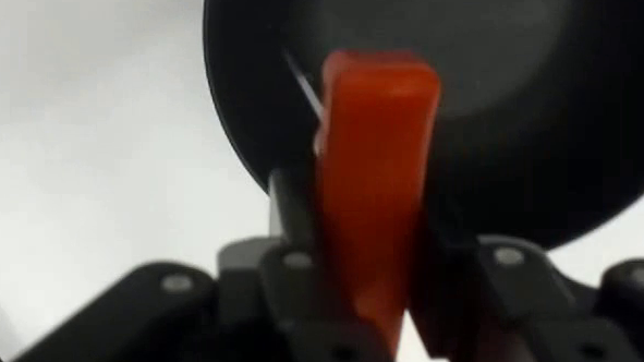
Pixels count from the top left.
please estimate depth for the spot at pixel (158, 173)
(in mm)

Roughly 411 mm from the viewpoint.

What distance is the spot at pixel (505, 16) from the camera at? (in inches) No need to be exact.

14 in, roughly.

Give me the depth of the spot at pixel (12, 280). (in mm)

Roughly 445 mm from the viewpoint.

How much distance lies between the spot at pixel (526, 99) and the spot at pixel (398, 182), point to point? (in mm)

Roughly 231 mm in a straight line.

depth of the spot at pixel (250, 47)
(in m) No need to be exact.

Somewhere near 0.34 m.

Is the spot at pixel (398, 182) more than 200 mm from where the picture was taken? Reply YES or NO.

NO.

